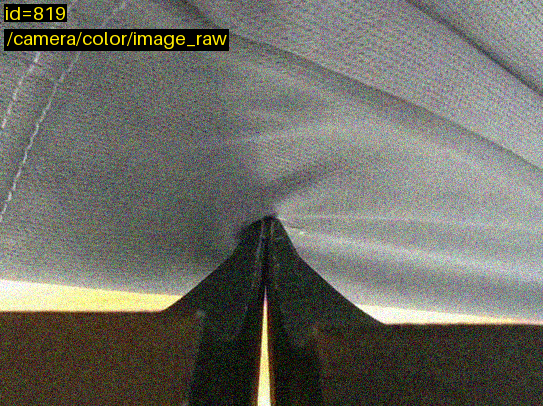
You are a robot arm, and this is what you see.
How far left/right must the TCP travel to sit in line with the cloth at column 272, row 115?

right 0.002 m

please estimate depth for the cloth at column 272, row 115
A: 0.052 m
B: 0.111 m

B

